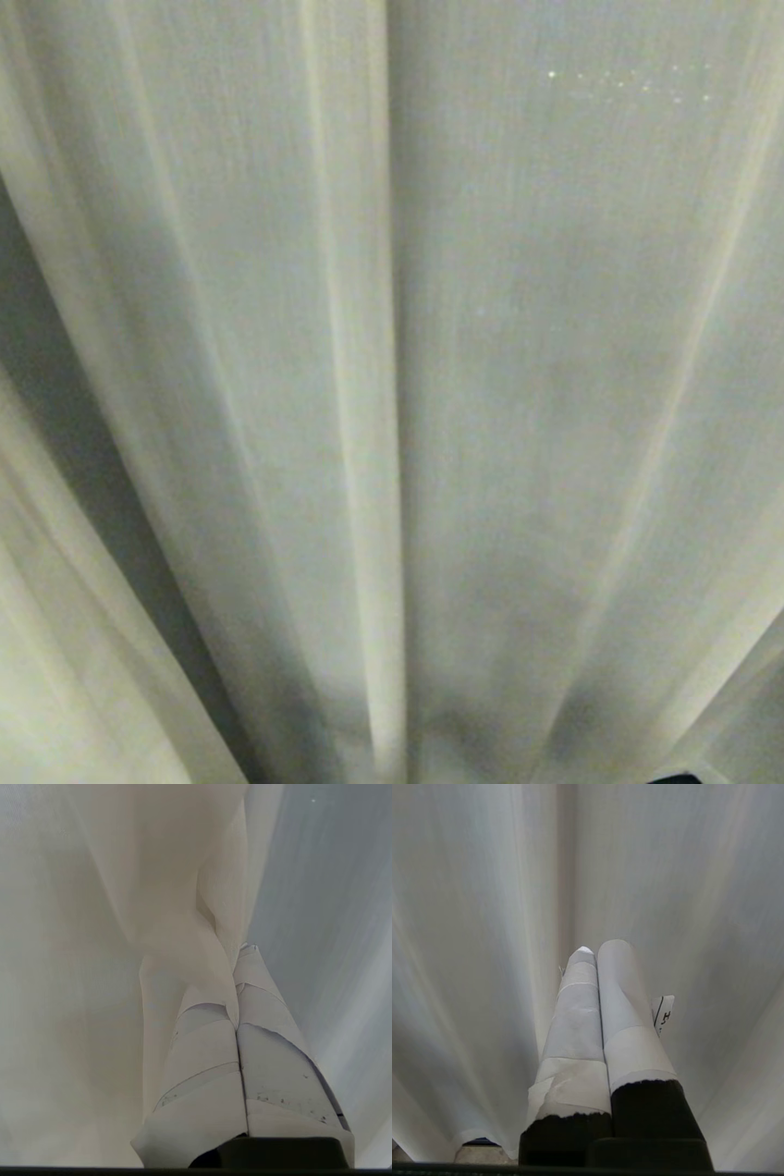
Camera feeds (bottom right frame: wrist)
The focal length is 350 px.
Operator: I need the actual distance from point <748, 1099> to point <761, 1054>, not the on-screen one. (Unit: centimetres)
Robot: 10.8 centimetres
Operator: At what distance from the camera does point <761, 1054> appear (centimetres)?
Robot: 48.5 centimetres
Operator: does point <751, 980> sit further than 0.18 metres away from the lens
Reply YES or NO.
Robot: YES
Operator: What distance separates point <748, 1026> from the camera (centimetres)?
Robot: 46.5 centimetres
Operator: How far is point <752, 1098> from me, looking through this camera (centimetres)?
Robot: 54.5 centimetres
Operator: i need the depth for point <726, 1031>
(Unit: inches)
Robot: 18.6 inches
